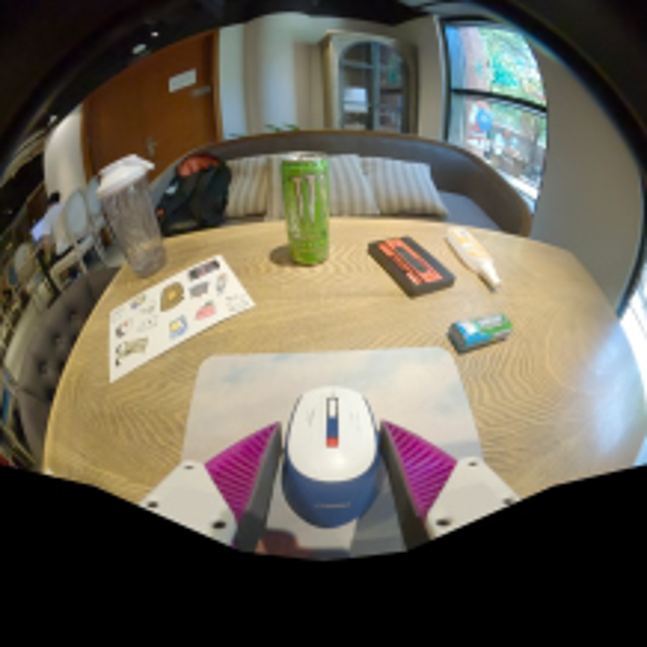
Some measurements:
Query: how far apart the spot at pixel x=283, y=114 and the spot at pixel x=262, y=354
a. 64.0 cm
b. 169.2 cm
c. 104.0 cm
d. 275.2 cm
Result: d
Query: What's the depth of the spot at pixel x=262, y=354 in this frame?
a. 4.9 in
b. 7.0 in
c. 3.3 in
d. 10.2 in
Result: d
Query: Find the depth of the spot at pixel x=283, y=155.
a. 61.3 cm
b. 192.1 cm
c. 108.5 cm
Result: c
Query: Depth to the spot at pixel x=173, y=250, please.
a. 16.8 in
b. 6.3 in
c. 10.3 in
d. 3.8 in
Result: a
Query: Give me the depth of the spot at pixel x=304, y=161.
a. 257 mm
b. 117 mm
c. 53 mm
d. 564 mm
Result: a
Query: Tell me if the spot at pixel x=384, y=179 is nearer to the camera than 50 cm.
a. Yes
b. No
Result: b
